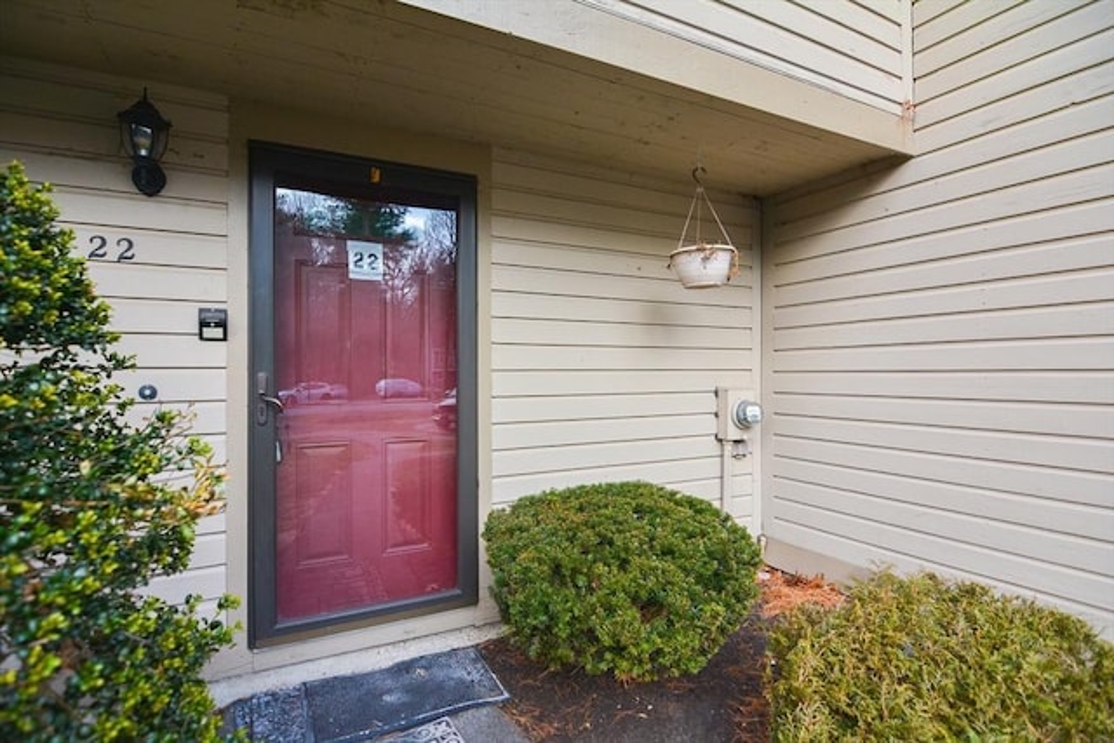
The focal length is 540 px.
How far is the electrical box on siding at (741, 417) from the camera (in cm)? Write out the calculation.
Edges: (737, 388), (737, 442)
True size ≈ 34.2 cm
Size in the image = 442 - 388 = 54 px
Depth = focal length * true size / size in the image = 540 * 34.2 / 54 = 342.0 cm
